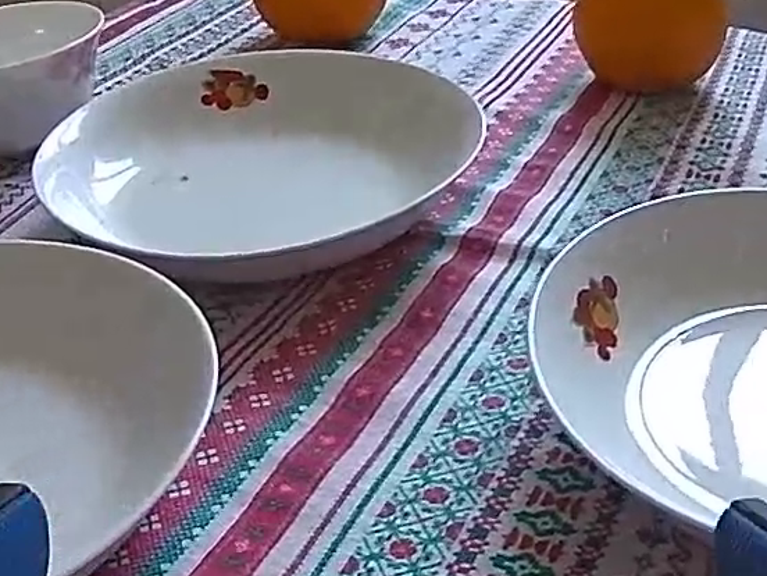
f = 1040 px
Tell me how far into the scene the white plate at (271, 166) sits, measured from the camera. 46 cm
